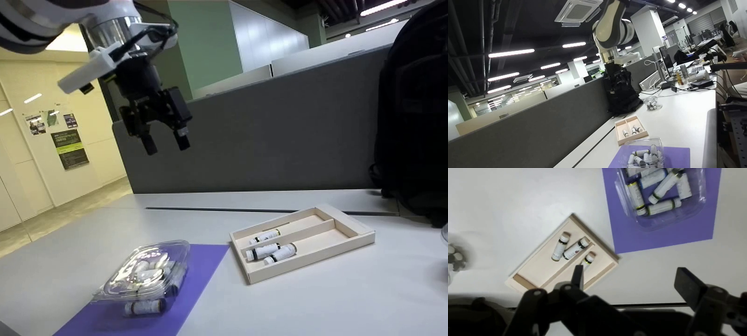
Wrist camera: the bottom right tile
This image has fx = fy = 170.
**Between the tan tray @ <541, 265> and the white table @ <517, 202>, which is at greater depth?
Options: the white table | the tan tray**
the tan tray

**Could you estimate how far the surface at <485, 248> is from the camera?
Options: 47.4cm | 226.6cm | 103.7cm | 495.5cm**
47.4cm

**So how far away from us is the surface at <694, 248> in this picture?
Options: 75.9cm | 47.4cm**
47.4cm

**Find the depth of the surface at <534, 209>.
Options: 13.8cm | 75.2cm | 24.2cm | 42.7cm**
42.7cm

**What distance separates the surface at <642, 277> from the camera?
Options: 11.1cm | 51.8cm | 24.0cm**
51.8cm

